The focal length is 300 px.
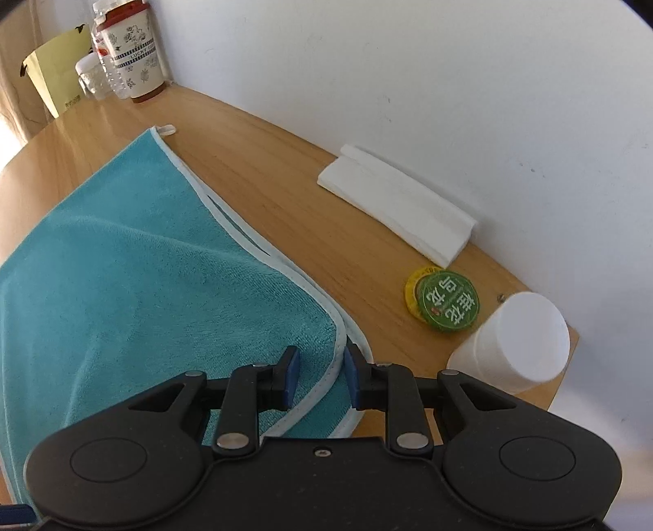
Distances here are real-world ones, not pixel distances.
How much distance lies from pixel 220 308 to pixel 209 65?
0.311 meters

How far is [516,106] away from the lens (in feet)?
0.403

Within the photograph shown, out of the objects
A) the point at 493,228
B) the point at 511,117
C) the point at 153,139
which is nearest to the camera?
the point at 511,117

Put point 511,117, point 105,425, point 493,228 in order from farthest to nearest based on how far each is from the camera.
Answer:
point 493,228 > point 511,117 > point 105,425

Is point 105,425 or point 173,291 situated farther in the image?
point 173,291

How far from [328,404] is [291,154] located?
0.730 feet

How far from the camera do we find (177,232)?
0.224 m

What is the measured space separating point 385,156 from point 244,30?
187 millimetres

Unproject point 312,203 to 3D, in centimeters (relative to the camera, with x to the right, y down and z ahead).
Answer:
(-1.4, -6.5, 23.6)

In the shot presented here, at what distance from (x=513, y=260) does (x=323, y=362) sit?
0.530 ft

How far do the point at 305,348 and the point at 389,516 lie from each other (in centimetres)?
12.9

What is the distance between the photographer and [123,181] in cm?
26.4

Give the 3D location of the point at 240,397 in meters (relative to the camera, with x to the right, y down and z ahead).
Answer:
(-0.025, 0.031, 0.079)

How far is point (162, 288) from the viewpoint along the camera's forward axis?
0.201 m

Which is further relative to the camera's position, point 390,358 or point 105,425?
point 390,358

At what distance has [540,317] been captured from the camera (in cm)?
12.1

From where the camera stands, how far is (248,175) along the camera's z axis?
0.843 feet

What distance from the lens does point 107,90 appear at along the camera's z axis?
1.303 ft

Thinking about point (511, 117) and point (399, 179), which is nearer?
point (511, 117)

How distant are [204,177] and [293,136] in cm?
9.8

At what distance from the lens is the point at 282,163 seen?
10.32 inches

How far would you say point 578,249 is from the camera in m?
0.149

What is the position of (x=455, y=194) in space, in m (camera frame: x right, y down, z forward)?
(0.092, -0.066, 0.201)
